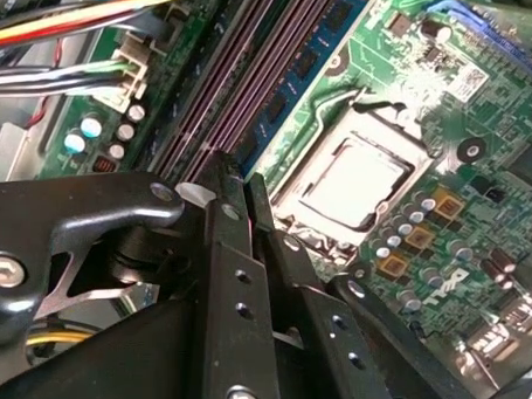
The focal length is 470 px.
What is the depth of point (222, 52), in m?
0.16
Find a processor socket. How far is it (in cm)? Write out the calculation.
Position in the image: (364, 166)
Opposite edges: (306, 228), (400, 126)
Span in pixels = √((400 - 306)² + (228 - 126)²) = 139 px
Actual span ≈ 5.7 cm
Depth = focal length · actual span / span in pixels = 470 · 5.7 / 139 = 19.3 cm
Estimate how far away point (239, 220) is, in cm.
12.6
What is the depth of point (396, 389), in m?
0.10
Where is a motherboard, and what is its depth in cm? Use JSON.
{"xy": [398, 102], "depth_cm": 18.2}
